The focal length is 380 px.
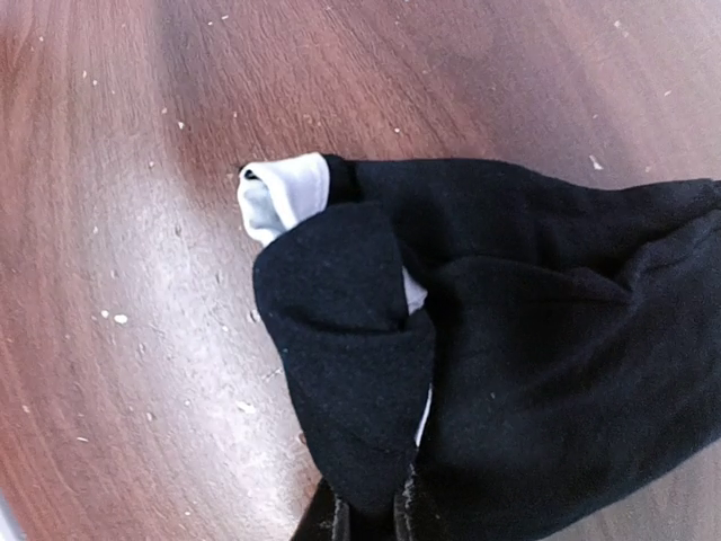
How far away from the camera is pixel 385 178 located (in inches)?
3.82

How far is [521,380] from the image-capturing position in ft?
0.30

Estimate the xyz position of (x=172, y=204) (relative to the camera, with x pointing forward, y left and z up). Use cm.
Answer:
(10.7, 6.0, 2.0)

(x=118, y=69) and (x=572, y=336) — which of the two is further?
(x=118, y=69)

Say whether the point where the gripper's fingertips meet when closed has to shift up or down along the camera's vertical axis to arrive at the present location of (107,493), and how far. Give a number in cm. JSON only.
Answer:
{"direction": "down", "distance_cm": 2.8}

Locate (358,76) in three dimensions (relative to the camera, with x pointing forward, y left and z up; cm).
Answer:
(10.9, 0.2, 6.0)

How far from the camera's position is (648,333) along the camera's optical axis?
93mm

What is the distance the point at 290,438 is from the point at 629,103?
160 mm

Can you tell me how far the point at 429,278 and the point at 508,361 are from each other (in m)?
0.03

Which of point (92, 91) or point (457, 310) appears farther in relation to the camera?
point (92, 91)

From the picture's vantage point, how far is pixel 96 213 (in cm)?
10.8

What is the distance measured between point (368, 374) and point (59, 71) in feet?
0.58

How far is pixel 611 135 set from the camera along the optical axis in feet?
0.35

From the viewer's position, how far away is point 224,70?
0.362ft

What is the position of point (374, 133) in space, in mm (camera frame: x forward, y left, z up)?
(107, -2, 39)

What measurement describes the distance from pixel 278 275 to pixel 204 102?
8.0 cm

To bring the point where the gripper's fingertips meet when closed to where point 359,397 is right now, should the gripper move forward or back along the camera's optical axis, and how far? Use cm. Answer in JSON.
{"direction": "back", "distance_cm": 2.4}

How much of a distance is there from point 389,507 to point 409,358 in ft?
0.10

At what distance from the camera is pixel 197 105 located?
0.359ft

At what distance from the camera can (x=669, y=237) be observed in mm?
94

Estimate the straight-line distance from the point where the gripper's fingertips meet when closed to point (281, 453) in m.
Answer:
0.03

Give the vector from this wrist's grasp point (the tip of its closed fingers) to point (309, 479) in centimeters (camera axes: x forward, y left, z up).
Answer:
(0.8, 1.8, -0.8)

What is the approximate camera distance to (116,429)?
0.335 feet

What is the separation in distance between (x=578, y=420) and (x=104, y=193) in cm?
16.6
